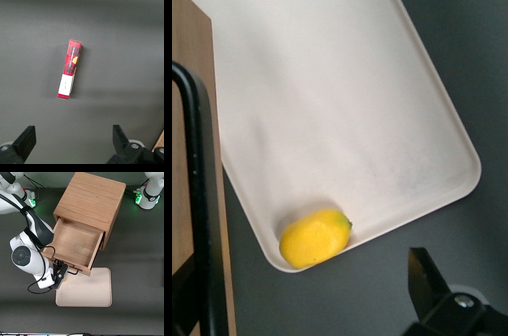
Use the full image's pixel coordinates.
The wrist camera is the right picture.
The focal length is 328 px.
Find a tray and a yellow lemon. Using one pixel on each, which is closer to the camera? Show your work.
Tray: at (334, 89), depth ≈ 38.7 cm
Yellow lemon: at (313, 239), depth ≈ 34.4 cm
Comparison: 34.4 < 38.7
Answer: yellow lemon
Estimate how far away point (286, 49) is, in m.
0.39
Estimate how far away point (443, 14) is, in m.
0.38
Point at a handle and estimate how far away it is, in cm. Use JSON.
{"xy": [194, 175], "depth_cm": 12.2}
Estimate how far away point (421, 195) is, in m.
0.38
